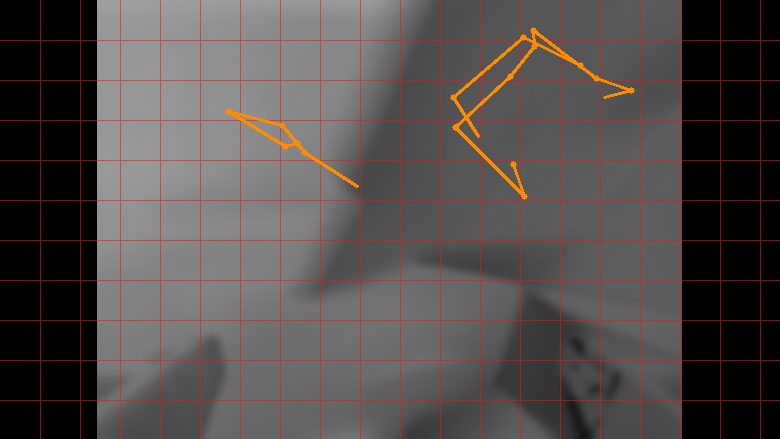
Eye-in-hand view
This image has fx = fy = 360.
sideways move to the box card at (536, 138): 76 mm to the right
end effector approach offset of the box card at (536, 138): 123 mm
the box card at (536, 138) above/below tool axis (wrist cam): 27 mm up
